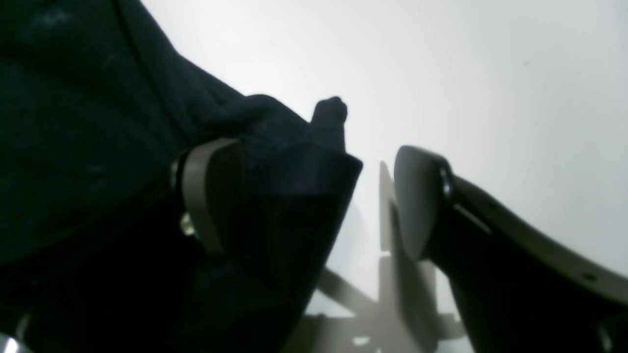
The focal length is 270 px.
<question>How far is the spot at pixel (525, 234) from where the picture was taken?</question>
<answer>Approximately 6.0 cm.</answer>
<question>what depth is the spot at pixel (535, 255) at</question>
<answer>Approximately 5.4 cm.</answer>
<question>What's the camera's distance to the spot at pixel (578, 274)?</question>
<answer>Approximately 4.9 cm.</answer>
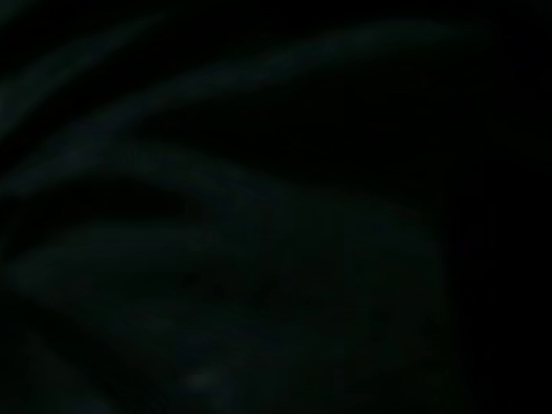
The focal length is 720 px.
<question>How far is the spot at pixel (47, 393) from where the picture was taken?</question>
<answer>Approximately 9.4 cm.</answer>
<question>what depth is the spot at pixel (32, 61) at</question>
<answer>Approximately 10.7 cm.</answer>
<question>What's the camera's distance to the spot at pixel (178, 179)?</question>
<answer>Approximately 10.0 cm.</answer>
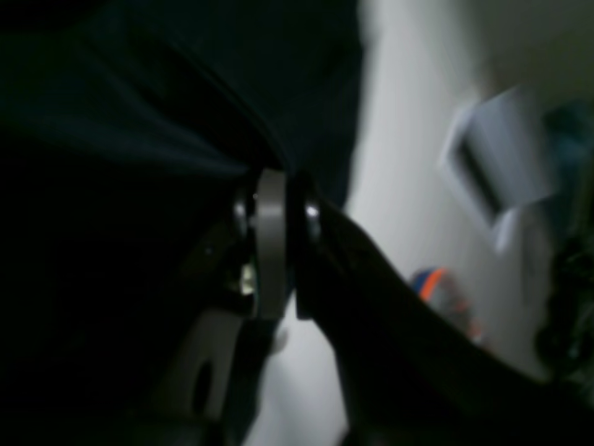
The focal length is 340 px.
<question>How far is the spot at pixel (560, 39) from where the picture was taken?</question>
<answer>Approximately 40.7 cm.</answer>
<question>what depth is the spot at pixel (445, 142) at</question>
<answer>Approximately 41.6 cm.</answer>
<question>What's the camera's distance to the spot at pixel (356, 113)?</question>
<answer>Approximately 29.7 cm.</answer>
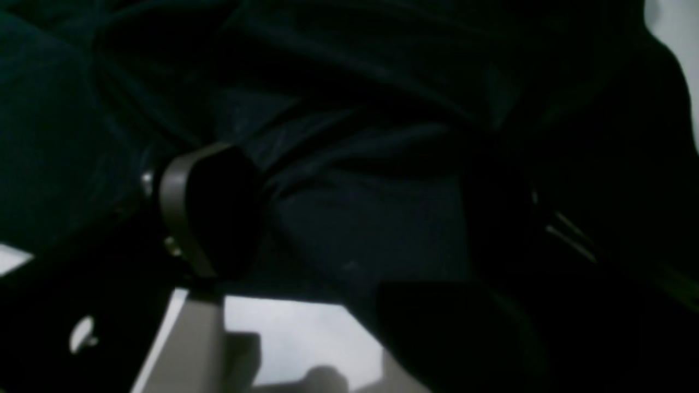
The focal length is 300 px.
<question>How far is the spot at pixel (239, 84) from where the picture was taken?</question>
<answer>Approximately 11.7 cm.</answer>
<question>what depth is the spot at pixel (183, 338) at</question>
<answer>Approximately 10.8 cm.</answer>
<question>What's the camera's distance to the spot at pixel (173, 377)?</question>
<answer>Approximately 10.4 cm.</answer>
